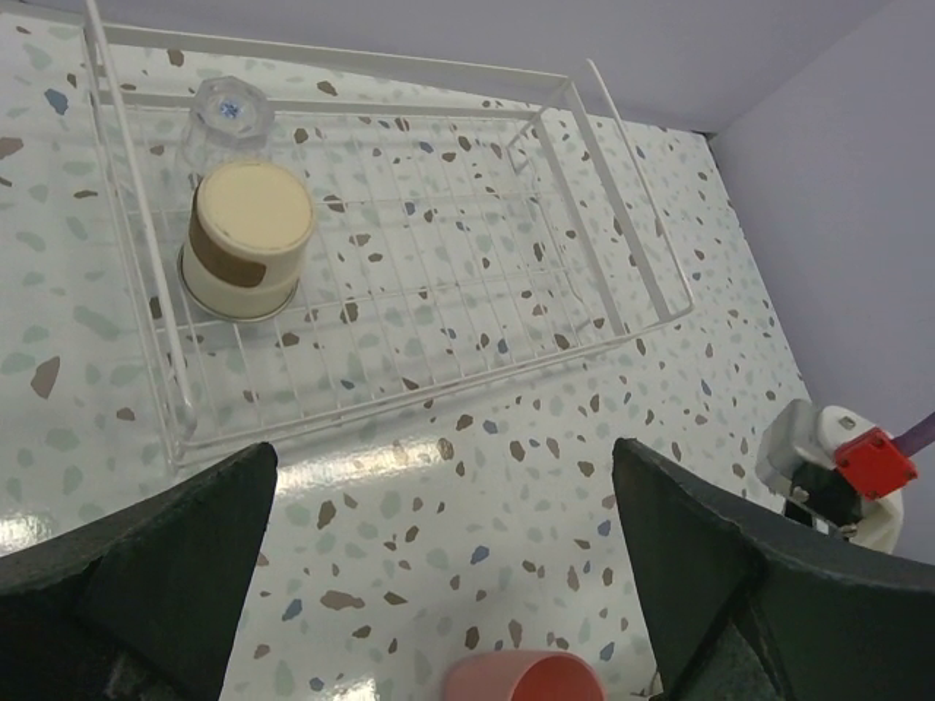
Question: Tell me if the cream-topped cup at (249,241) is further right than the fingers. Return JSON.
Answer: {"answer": false}

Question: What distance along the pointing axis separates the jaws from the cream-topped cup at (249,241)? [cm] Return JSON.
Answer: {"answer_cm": 17.4}

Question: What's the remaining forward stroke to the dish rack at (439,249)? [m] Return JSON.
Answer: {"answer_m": 0.354}

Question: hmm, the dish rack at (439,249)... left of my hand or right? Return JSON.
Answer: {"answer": "left"}

